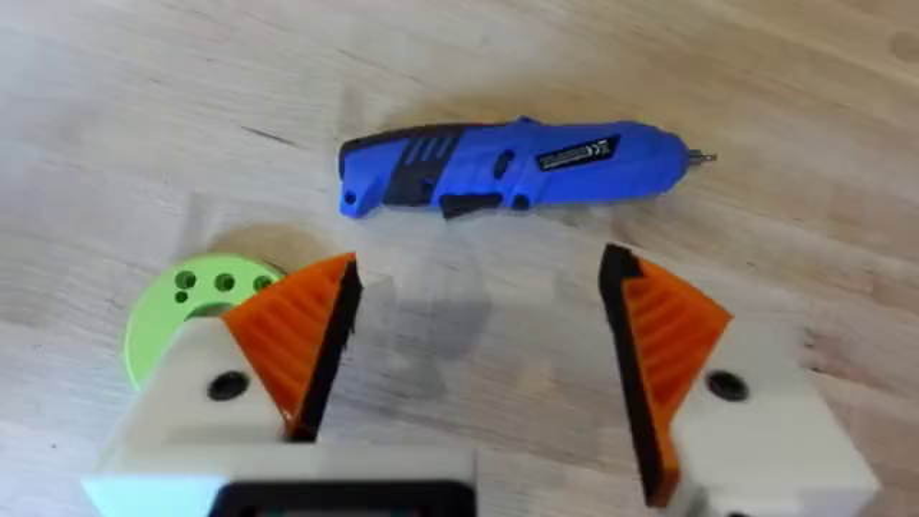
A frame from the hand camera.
Q1. Give me the range from the camera to the blue handle.
A1. 295 mm.

Q2. Let's figure out how wide the blue handle is.
A2. 49 mm.

Q3. Next: overall length of the blue handle.
A3. 203 mm.

Q4. How far back from the lens is the green disc?
A4. 282 mm.

